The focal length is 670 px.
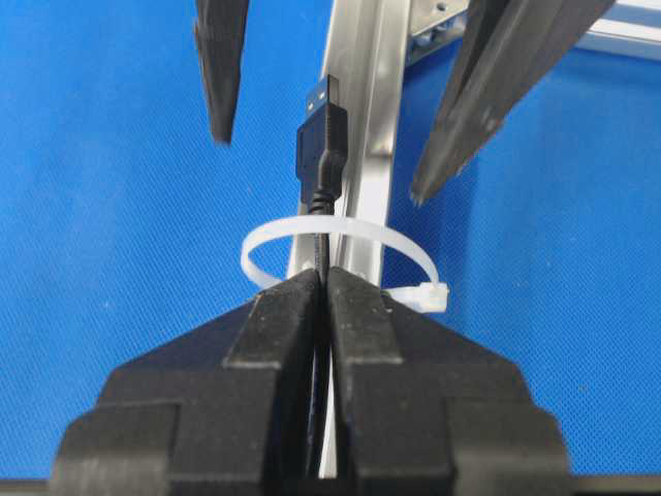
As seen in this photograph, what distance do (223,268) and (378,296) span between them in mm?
129

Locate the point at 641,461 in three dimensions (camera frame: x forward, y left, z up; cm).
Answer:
(21.8, -10.2, -6.6)

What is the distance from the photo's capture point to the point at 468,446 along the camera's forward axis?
0.07 meters

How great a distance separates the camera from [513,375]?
0.08 metres

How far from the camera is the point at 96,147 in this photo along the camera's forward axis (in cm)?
25.4

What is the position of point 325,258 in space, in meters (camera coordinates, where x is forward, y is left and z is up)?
(0.145, 0.000, 0.000)

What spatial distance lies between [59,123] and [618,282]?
218 mm

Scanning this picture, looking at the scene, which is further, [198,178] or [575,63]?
[575,63]

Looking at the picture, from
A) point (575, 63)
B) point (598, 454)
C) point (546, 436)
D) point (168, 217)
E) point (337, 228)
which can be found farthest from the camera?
point (575, 63)

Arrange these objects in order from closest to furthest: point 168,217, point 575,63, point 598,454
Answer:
1. point 598,454
2. point 168,217
3. point 575,63

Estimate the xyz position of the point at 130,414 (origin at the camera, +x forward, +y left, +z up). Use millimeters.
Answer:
(75, 22, -18)

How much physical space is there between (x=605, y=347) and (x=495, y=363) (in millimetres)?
166

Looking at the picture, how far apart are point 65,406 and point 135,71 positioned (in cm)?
13.5

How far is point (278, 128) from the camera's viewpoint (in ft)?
0.86

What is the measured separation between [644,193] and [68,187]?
0.715ft

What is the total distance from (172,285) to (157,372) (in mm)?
152

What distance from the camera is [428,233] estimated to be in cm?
24.7

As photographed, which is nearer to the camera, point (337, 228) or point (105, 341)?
point (337, 228)

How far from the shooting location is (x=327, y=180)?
0.492 feet

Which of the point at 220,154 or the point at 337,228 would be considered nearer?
the point at 337,228

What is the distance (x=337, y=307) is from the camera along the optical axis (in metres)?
0.11

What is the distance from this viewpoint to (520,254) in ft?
0.81

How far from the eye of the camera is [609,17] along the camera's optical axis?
0.27 metres
